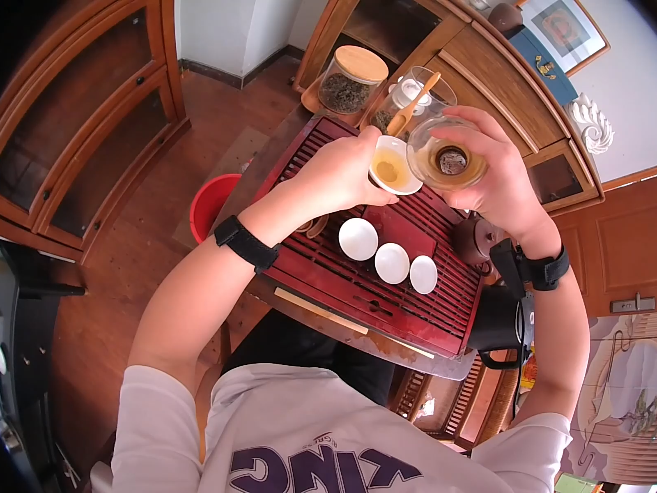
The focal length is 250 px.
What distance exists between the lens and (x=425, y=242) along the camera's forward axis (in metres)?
0.394

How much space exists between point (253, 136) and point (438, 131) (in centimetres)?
79.0

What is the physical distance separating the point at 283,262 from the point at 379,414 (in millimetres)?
279

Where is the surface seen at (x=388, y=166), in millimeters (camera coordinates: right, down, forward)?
(75, -104, 308)

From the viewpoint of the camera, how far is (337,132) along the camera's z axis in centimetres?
38.3

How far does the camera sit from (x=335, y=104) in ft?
1.373

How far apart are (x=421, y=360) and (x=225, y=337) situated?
0.657 m

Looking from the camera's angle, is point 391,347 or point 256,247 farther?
point 391,347

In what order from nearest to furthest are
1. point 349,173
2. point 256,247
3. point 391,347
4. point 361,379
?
point 256,247 < point 349,173 < point 391,347 < point 361,379

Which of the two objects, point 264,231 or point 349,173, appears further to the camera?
point 349,173

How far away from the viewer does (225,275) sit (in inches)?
7.90

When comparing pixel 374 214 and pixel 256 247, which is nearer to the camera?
pixel 256 247

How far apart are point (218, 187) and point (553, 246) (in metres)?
0.689

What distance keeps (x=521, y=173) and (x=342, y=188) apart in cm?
17.3

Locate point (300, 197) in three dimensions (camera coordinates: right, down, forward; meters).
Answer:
(-0.025, -0.043, 0.217)

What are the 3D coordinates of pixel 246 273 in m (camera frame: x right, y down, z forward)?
(-0.074, 0.023, 0.218)

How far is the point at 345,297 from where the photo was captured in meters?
0.333

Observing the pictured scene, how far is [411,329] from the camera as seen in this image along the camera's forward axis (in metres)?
0.358

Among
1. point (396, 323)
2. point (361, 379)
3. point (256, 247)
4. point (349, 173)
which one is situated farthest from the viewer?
point (361, 379)

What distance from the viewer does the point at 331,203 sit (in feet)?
0.763

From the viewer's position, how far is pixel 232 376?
396 mm

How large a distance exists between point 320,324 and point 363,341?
0.080m

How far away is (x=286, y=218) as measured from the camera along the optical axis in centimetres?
21.7
